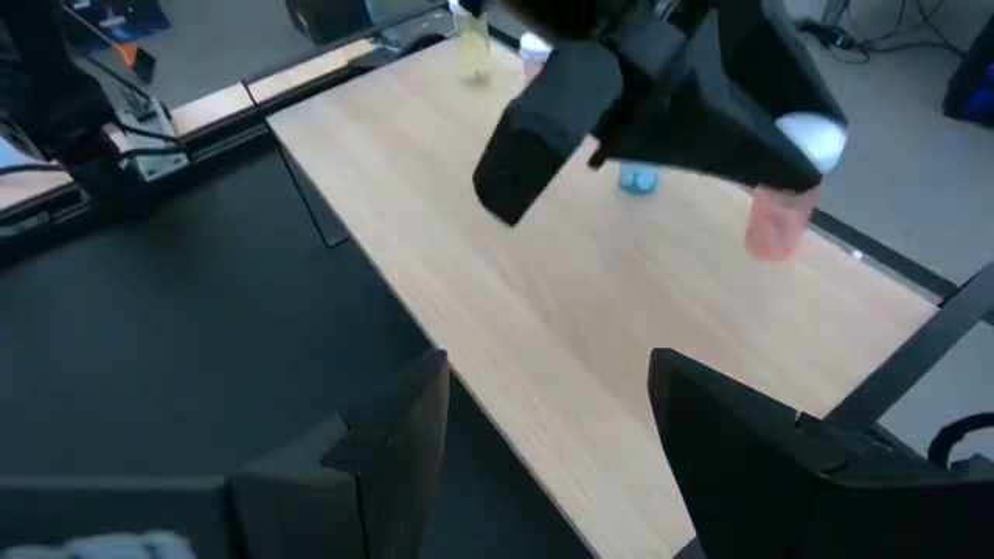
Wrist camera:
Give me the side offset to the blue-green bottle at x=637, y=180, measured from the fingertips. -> Right by 6.8 centimetres
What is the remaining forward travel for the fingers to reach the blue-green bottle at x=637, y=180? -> 19.3 centimetres
